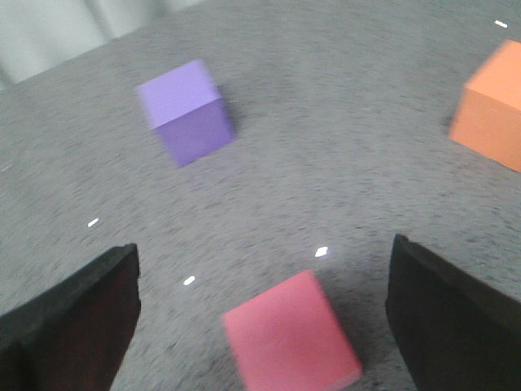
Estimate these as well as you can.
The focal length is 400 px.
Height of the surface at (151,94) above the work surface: 59 millimetres
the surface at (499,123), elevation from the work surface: 43 millimetres
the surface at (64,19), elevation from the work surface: 43 millimetres
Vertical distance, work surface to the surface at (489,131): 30 millimetres
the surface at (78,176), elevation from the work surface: 0 millimetres
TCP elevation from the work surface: 181 millimetres
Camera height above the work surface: 295 millimetres
